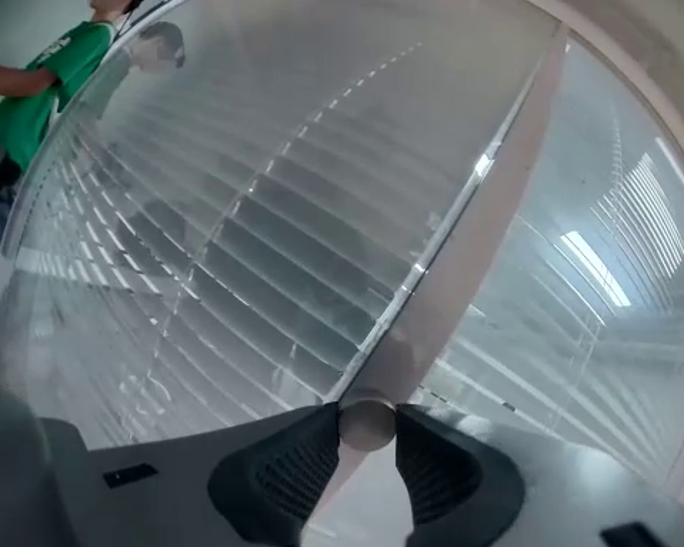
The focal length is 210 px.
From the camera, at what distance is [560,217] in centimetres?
11.9

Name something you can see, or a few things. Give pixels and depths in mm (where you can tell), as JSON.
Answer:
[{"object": "person", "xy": [49, 74]}, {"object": "big blind", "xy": [234, 217]}, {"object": "pale post", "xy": [476, 203]}, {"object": "pale round rod", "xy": [364, 429], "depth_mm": 92}]

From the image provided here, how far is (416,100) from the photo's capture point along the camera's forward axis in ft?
0.507

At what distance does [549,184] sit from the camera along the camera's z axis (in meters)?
0.123

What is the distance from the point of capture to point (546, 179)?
124 millimetres

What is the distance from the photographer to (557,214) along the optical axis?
120mm

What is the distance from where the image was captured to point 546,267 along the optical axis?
121 millimetres

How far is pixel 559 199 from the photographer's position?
0.396 feet
